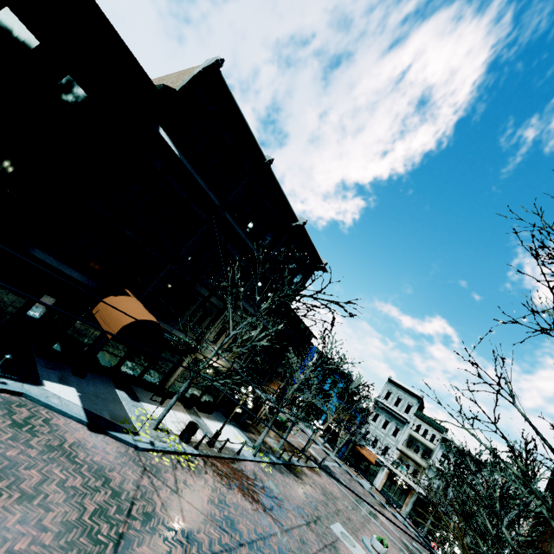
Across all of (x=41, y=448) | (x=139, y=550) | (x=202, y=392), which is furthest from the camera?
(x=202, y=392)

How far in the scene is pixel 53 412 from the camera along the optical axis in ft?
31.2

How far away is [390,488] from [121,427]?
133 ft

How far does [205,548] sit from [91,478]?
4205mm

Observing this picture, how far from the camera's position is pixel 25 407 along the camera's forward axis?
8.89 meters

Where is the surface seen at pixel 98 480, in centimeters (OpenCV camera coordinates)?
(-534, 609, 827)

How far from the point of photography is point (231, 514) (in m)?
11.2

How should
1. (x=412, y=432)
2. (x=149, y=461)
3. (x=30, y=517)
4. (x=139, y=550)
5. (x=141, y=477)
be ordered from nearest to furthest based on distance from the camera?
(x=30, y=517)
(x=139, y=550)
(x=141, y=477)
(x=149, y=461)
(x=412, y=432)

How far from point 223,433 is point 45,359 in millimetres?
11247

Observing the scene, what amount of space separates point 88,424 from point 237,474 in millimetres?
8360

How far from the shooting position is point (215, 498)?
37.8 feet

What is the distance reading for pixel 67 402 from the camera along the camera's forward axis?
10.3 m

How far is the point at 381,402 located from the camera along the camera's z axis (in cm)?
4278

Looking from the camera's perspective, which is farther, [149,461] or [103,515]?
[149,461]

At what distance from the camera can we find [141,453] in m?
10.8

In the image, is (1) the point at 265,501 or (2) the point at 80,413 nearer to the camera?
(2) the point at 80,413

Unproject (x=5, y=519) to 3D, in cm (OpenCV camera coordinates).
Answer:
(-569, 509, 581)

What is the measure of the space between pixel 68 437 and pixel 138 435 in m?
2.99

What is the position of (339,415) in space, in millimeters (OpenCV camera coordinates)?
(6400, 14081, 28250)

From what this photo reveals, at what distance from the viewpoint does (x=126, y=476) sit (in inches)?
362

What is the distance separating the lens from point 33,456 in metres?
7.54

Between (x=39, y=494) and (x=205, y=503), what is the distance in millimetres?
6098

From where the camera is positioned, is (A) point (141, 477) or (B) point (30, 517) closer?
(B) point (30, 517)
